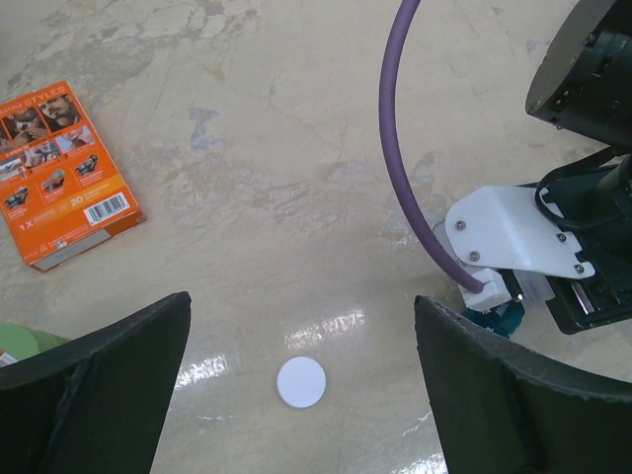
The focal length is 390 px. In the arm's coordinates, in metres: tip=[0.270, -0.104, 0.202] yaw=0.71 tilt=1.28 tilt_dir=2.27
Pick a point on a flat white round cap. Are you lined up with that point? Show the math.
Flat white round cap: at (301, 381)
Where the gripper would land, going straight down: (300, 363)
Error right in the image: about 0.001 m
Error up in the image: about -0.014 m
Image right, in the arm's axes = (cos(yaw), sin(yaw)) = (cos(0.71), sin(0.71)) = (0.758, 0.652)
Image up, in the arm's axes = (-sin(yaw), cos(yaw)) = (-0.652, 0.758)
Move = error right * image right + error up * image up = 0.001 * (0.758, 0.652) + (-0.014) * (-0.652, 0.758) = (0.010, -0.010) m
Target = tip + move = (0.270, -0.104) + (0.010, -0.010) = (0.280, -0.114) m
Length of the move = sqrt(0.010^2 + (-0.010)^2) = 0.014 m
Lined up (within 0.02 m)? 0.014 < 0.02, so yes
